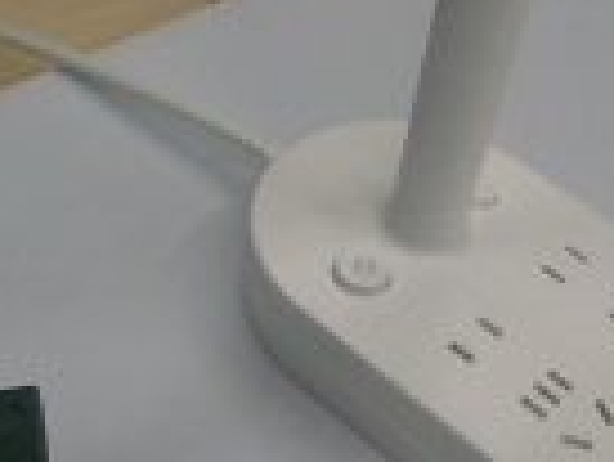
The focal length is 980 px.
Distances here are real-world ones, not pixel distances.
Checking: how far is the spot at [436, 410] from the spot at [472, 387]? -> 1.3 cm
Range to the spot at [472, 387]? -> 24.5 cm
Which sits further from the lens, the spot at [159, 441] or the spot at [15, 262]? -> the spot at [15, 262]
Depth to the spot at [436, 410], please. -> 23.9 cm
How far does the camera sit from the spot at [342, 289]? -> 26.5 cm
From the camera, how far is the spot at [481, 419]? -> 23.8 cm
